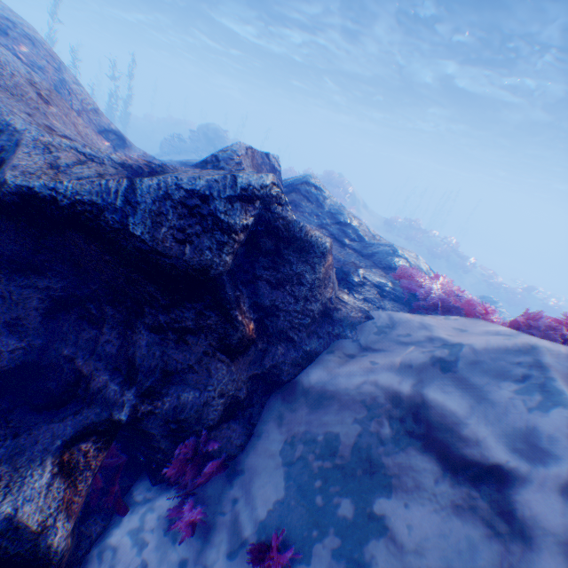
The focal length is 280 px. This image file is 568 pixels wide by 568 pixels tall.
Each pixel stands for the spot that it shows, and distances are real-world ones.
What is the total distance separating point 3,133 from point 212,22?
103 ft

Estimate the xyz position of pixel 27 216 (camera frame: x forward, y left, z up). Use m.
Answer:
(2.57, 2.32, 0.61)

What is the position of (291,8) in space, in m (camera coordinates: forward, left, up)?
(18.20, -0.48, 17.66)

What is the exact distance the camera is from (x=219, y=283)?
344 centimetres

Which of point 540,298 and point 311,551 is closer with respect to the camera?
point 311,551

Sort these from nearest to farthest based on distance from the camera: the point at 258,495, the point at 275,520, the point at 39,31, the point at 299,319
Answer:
the point at 275,520 < the point at 258,495 < the point at 299,319 < the point at 39,31

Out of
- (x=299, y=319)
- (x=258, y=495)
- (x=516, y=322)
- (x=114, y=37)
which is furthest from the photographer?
(x=114, y=37)

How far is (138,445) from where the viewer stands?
3.25 meters

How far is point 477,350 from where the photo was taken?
11.3 ft

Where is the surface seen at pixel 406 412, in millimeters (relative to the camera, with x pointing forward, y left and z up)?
(3227, -1386, -1457)

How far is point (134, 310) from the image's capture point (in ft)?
10.5

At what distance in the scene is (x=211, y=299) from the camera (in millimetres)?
3334

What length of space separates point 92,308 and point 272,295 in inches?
82.3

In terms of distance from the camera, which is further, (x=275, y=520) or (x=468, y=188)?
(x=468, y=188)

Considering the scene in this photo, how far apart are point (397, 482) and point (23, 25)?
11.6 metres

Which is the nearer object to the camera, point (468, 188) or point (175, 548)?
point (175, 548)

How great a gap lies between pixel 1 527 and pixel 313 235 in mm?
3841

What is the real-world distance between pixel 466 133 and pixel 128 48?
5877cm

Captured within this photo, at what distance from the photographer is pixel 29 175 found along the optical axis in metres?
2.54

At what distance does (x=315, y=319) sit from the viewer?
4188 mm

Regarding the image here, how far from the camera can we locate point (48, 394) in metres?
3.19

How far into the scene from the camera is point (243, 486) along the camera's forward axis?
10.7 feet

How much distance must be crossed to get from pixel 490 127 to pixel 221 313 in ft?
110
